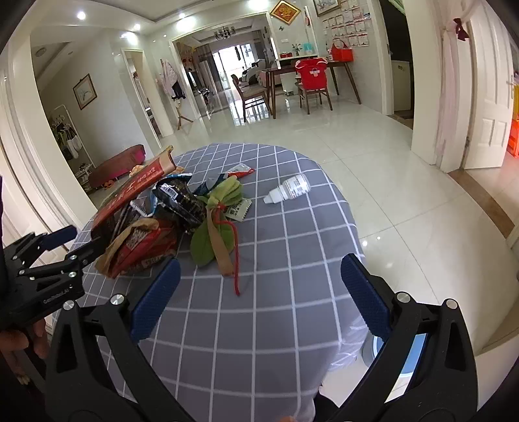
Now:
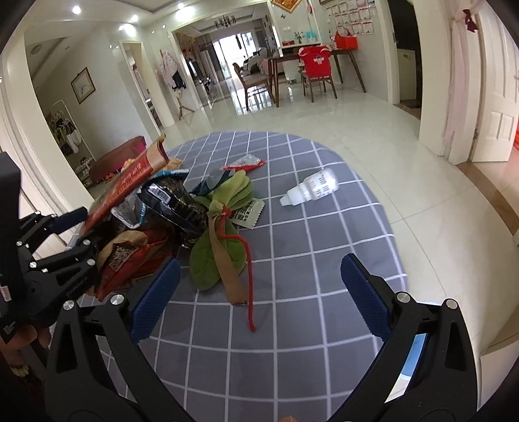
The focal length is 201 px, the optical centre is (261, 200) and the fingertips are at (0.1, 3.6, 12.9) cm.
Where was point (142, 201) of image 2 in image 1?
[155, 195]
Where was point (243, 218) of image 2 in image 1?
[234, 212]
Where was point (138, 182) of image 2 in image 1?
[151, 182]
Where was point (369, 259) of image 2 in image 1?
[332, 242]
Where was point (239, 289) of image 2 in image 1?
[229, 264]
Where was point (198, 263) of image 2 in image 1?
[197, 247]
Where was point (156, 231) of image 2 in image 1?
[165, 221]
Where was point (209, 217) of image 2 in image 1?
[207, 209]
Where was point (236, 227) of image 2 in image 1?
[229, 219]
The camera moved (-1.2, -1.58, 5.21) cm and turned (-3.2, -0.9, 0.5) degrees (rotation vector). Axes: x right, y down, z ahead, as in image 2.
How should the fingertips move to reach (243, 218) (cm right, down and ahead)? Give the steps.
Same point in image 1: (234, 212)
Lens distortion: small
Without the rotation = (234, 212) rotated by (3.2, 0.9, -0.5) degrees = (237, 201)
Shift in y = 201 - 218 = -17 px
Pixels from centre = 201 - 200 = 1 px
Depth = (focal length * move down - pixels from centre * move ahead) / shift = (201 * (-1.58) - 1 * 5.21) / (-17) = (-317.58 - 5.21) / (-17) = -322.79 / (-17) = 19.0 cm
Right of the camera = (x - centre x) * depth / focal length = (243 - 261) * 19.0 / 201 = -1.7 cm
Down from the camera = (y - centre y) * depth / focal length = (218 - 200) * 19.0 / 201 = 1.7 cm
Offset = (right, down, depth) - fingertips = (-1.7, 1.7, 19.0) - (0.1, 3.6, 12.9) = (-1.8, -1.9, 6.1) cm
If I closed now, would that point be between the fingertips? no
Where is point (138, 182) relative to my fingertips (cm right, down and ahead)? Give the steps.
Same point in image 1: (151, 182)
Lens distortion: too large to triangulate
Depth ~ 14.2 cm
Right of the camera ~ -10.1 cm
Down from the camera ~ -1.4 cm
Offset = (right, down, depth) - fingertips = (-10.1, -1.4, 14.2) - (0.1, 3.6, 12.9) = (-10.2, -5.0, 1.3) cm
If I closed now, would that point be between the fingertips? no
